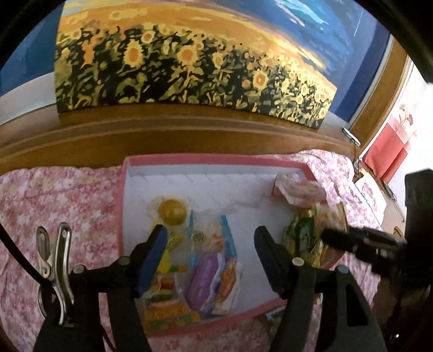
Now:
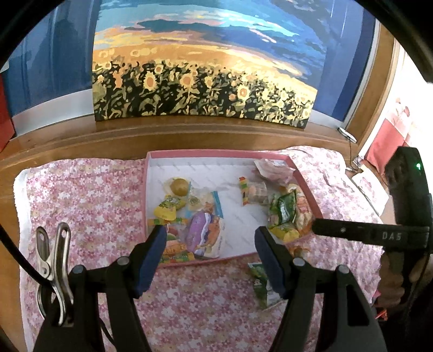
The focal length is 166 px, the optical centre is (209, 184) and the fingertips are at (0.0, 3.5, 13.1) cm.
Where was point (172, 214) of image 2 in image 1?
[165, 263]
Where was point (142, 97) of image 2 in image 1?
[120, 76]
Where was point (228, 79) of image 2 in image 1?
[244, 60]
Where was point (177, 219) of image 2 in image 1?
[173, 268]
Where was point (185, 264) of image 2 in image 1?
[187, 330]
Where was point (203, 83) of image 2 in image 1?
[210, 61]
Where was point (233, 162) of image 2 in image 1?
[243, 172]
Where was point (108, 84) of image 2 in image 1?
[75, 60]
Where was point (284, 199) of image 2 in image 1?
[307, 224]
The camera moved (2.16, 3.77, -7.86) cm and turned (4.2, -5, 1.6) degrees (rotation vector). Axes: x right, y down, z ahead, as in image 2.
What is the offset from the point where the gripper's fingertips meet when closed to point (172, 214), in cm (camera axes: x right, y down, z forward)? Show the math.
Same point in image 1: (165, 263)
Lens distortion: noticeable, but triangulation still works here
With the camera's turn undone = (165, 263) rotated by (-4.2, 5, -1.6) degrees = (181, 278)
Disparity in y = 278 − 214 = 64 px
Pixels from centre = 278 − 184 = 94 px
Depth = (focal length × move down − pixels from centre × move ahead) / disparity = (166 × 3.77 − 94 × (-7.86)) / 64 = (625.82 − (-738.84)) / 64 = 1364.66 / 64 = 21.3 cm
Right of the camera = (x − centre x) × depth / focal length = (172 − 209) × 21.3 / 166 = -4.7 cm
Down from the camera = (y − centre y) × depth / focal length = (214 − 184) × 21.3 / 166 = 3.8 cm
From the fingertips = (right, down, depth) − fingertips = (-4.7, 3.8, 21.3) − (0.0, 3.5, 13.1) = (-4.7, 0.3, 8.2) cm
Between the fingers? no
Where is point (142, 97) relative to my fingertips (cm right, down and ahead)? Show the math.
Same point in image 1: (120, 76)
Lens distortion: too large to triangulate
Depth ≈ 23.5 cm
Right of the camera ≈ -11.2 cm
Down from the camera ≈ -14.7 cm
From the fingertips = (right, down, depth) − fingertips = (-11.2, -14.7, 23.5) − (0.0, 3.5, 13.1) = (-11.2, -18.2, 10.4) cm
Between the fingers? no
